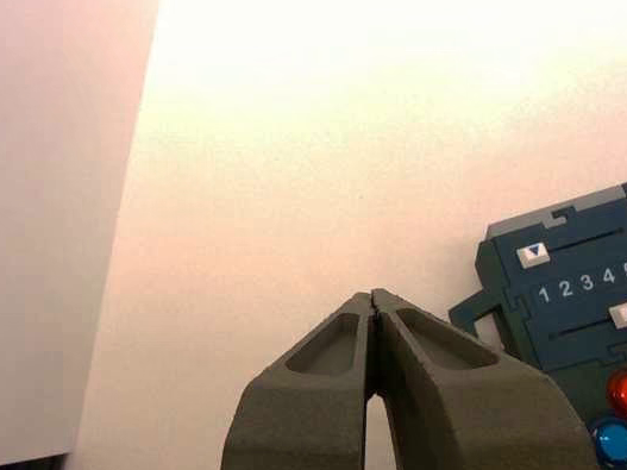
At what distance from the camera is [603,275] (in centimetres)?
34.8

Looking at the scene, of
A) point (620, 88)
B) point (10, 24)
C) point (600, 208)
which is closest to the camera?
point (600, 208)

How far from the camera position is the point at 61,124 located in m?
0.48

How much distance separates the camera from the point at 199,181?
1.811ft

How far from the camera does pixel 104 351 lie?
0.53 meters

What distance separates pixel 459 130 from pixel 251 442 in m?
0.47

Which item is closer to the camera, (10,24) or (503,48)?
(10,24)

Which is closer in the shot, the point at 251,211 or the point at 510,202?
the point at 510,202

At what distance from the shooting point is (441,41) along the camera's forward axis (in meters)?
0.53

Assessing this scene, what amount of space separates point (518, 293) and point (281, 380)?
312 millimetres

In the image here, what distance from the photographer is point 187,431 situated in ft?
1.58

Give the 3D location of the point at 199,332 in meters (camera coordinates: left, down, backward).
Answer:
(0.109, 0.094, -0.505)

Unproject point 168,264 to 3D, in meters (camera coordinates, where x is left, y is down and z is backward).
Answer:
(0.147, 0.030, -0.533)

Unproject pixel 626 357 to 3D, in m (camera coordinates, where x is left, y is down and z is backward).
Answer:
(-0.207, 0.081, -0.331)

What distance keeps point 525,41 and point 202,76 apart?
0.35 meters

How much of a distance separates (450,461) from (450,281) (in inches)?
15.63

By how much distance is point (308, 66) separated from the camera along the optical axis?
0.56 m

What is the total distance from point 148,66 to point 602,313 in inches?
21.32

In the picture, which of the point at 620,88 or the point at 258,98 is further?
the point at 258,98

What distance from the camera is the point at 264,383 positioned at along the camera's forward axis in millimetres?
85

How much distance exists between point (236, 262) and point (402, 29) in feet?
0.99

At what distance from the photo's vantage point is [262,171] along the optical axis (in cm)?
53.7

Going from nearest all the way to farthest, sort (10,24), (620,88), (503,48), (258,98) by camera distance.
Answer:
(10,24) → (620,88) → (503,48) → (258,98)
